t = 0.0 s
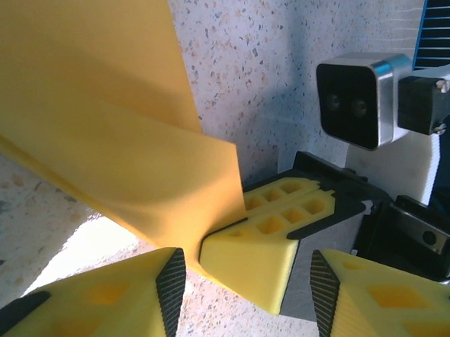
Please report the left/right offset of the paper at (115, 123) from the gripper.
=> Left by 42 mm.
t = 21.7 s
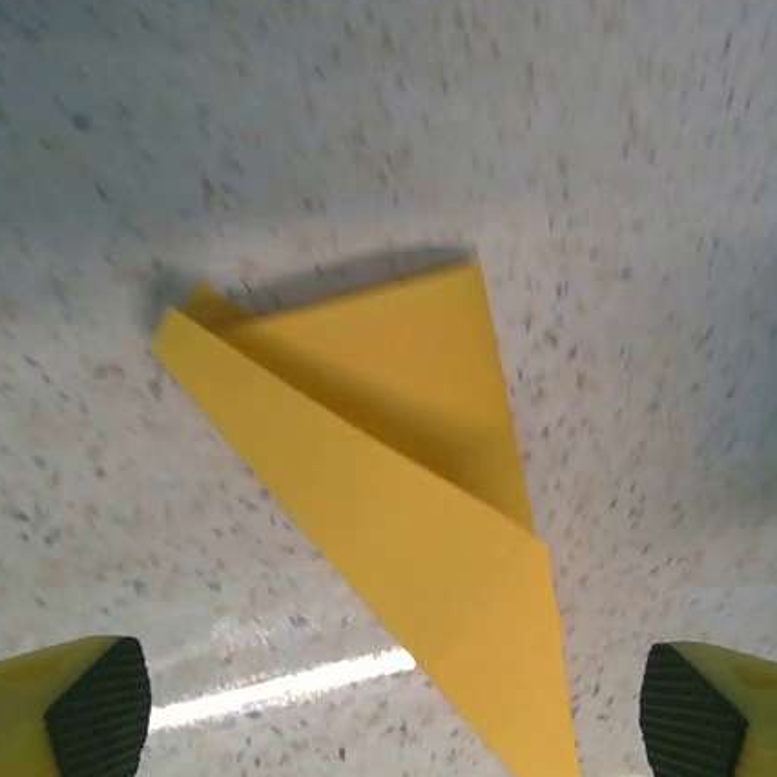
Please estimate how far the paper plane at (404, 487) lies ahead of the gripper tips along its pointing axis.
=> 74 mm.
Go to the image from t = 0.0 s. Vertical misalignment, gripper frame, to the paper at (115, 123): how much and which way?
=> Up by 39 mm.
